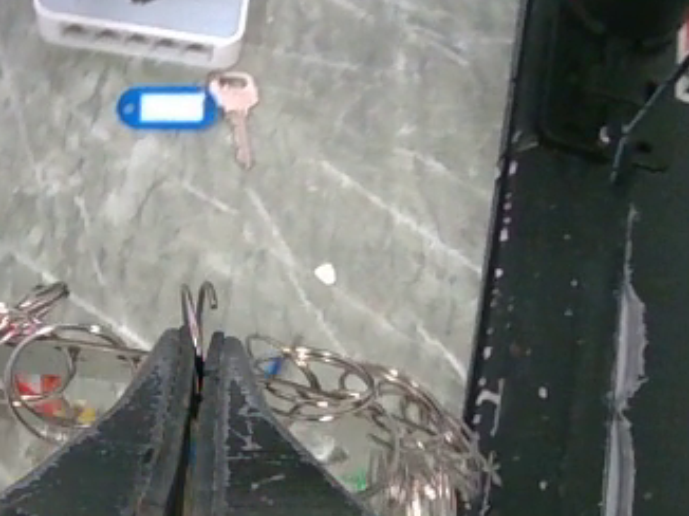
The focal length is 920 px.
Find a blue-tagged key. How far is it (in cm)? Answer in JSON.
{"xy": [163, 106], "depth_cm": 44.7}
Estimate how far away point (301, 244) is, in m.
0.429
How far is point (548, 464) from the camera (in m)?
0.396
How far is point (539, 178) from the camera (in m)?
0.454
